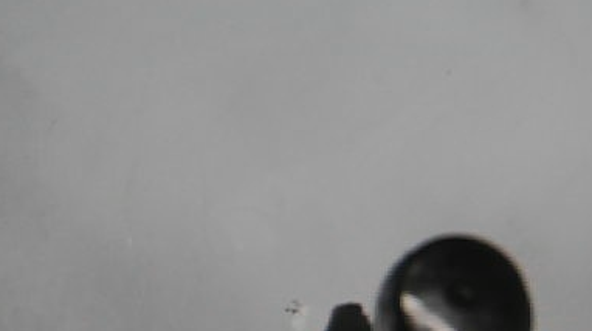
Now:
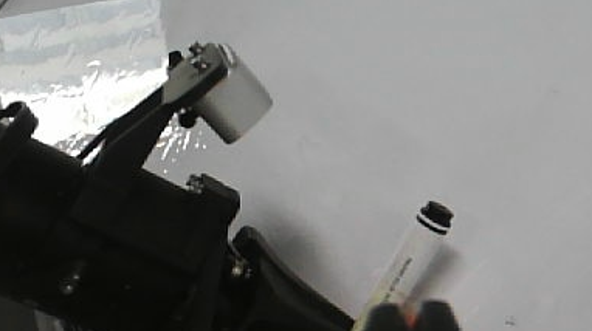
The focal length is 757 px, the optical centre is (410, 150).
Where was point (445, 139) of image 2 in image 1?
[201, 30]
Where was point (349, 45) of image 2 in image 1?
out of view
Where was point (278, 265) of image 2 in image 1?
out of view
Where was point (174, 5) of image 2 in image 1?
out of view
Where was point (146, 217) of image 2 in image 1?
moved
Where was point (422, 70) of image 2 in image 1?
out of view
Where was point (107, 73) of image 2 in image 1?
out of view
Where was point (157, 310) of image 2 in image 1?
moved
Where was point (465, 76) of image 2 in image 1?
out of view
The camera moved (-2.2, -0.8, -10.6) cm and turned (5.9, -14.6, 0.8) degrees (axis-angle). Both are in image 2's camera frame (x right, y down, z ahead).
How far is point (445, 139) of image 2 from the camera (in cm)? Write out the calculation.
Same point in image 1: (201, 30)
Lens distortion: small
Corrected for the turn = (201, 30) rotated by (-5.9, 14.6, -0.8) degrees = (399, 114)
Disparity in x = 399 - 445 = -46 px
Pixels from centre = 399 - 410 = -11 px
Depth = (focal length * move right - pixels from centre * move ahead) / disparity = (757 * (-2.2) - (-11) * (-10.6)) / (-46) = (-1665.4 - 116.6) / (-46) = -1782 / (-46) = 38.7 cm
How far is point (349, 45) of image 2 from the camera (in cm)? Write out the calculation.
Same point in image 1: out of view, so can't triangulate
Depth by eye ~ 46.1 cm
